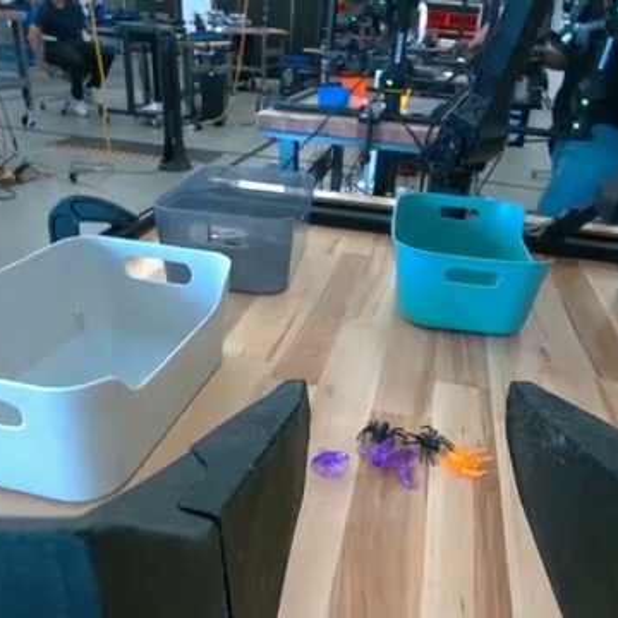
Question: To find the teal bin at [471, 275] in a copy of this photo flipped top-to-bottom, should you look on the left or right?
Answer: right

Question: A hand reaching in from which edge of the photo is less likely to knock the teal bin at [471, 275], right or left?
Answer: left

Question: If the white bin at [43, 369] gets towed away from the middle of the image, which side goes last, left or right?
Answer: right

